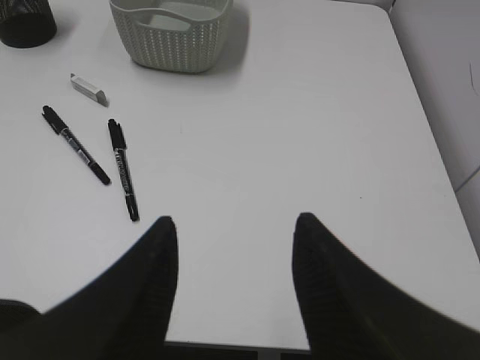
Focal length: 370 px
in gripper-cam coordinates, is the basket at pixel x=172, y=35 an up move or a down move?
up
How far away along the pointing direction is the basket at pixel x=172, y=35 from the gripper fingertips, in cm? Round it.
38cm
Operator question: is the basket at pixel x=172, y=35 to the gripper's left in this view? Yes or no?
yes
